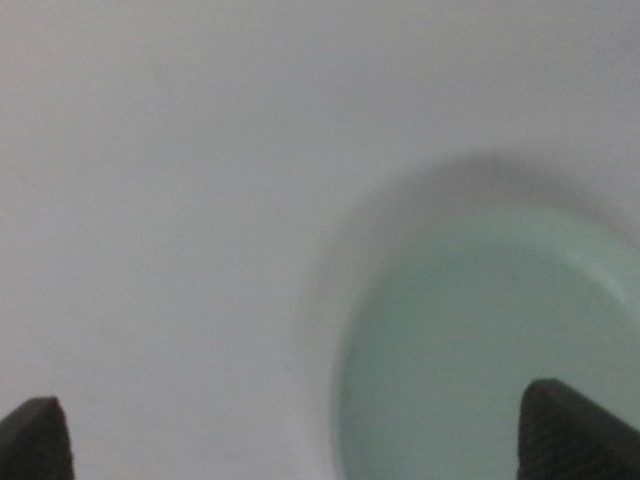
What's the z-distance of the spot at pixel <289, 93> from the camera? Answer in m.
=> 0.350 m
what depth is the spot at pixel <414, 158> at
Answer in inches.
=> 14.3 in
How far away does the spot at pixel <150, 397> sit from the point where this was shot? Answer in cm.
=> 29.5 cm
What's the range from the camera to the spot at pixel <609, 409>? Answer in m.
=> 0.364 m
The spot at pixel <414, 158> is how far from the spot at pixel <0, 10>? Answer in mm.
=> 198 mm
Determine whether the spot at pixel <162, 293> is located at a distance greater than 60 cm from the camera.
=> no
